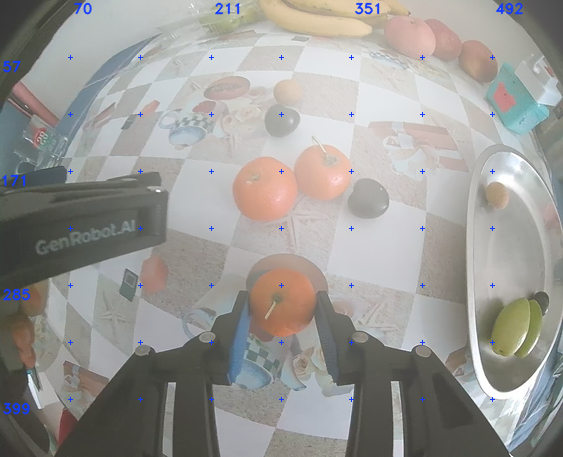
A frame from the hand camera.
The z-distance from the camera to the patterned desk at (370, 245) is one hundred thirty-seven millimetres.
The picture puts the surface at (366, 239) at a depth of one hundred thirty-eight millimetres.
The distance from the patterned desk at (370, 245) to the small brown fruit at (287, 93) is one hundred thirty-eight millimetres.
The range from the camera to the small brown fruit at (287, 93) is one hundred forty-nine millimetres.
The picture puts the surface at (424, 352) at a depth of sixty-two millimetres.
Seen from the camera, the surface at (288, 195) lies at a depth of one hundred twenty-two millimetres.
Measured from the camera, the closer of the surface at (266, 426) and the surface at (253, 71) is the surface at (266, 426).
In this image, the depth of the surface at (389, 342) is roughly one hundred twenty-two millimetres.
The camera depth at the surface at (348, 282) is one hundred thirty-four millimetres.
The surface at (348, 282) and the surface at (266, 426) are one hundred twenty-six millimetres apart.
